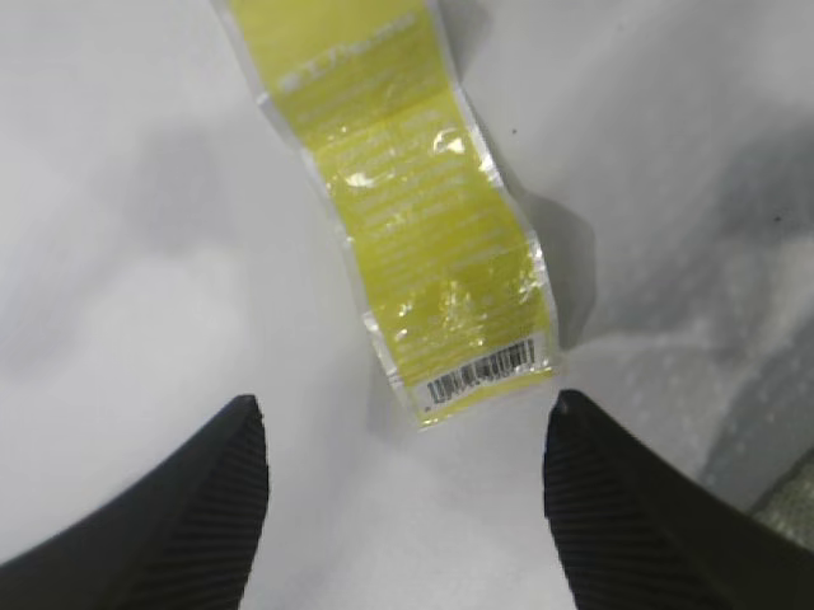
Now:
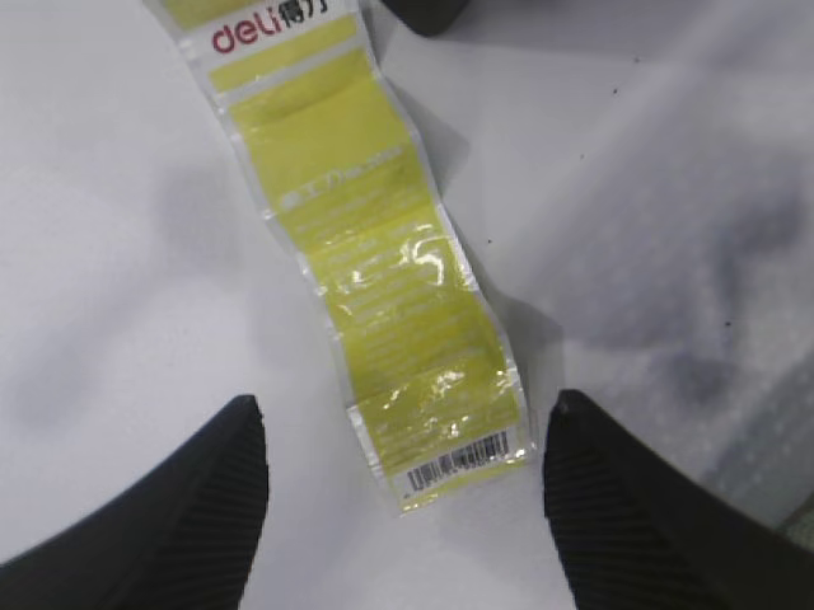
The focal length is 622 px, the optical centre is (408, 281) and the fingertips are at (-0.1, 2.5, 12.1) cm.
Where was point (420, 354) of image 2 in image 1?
[439, 255]
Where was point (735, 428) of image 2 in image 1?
[781, 335]
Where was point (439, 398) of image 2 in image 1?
[460, 303]
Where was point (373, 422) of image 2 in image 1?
[389, 329]
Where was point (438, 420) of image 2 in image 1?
[459, 326]
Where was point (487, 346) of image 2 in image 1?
[513, 244]
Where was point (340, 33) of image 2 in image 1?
out of view
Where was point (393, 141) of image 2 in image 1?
[405, 8]
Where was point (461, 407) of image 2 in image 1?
[484, 312]
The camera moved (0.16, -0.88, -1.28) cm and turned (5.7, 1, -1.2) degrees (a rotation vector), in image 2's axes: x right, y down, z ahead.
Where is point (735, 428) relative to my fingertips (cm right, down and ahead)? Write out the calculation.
Match in image 1: (781, 335)
Lens distortion: small
With the camera's turn undone = (781, 335) rotated by (-5.7, -1, 1.2) degrees = (770, 405)
Shift in x = 770 − 735 = 35 px
Pixels from centre = 770 − 408 = 362 px
Depth = (focal length × move right − pixels from centre × move ahead) ÷ shift = (622 × 0.16 − 362 × (-1.28)) ÷ 35 = (99.52 − (-463.36)) ÷ 35 = 562.88 ÷ 35 = 16.1 cm
Right of the camera = (x − centre x) × depth ÷ focal length = (735 − 408) × 16.1 ÷ 622 = 8.5 cm
Down from the camera = (y − centre y) × depth ÷ focal length = (428 − 281) × 16.1 ÷ 622 = 3.8 cm
From the fingertips = (right, down, depth) − fingertips = (8.5, 3.8, 16.1) − (-0.1, 2.5, 12.1) = (8.6, 1.3, 4.0) cm
Is that point where the fingertips would close? no
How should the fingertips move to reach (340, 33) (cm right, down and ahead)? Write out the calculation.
Match in image 1: out of view, so can't triangulate
Depth by eye ≈ 14.0 cm
Right of the camera = (x − centre x) × depth ÷ focal length = (340 − 408) × 14.0 ÷ 622 = -1.5 cm
Down from the camera = (y − centre y) × depth ÷ focal length = (33 − 281) × 14.0 ÷ 622 = -5.6 cm
From the fingertips = (right, down, depth) − fingertips = (-1.5, -5.6, 14.0) − (-0.1, 2.5, 12.1) = (-1.4, -8.1, 1.9) cm
Is that point where the fingertips would close? no
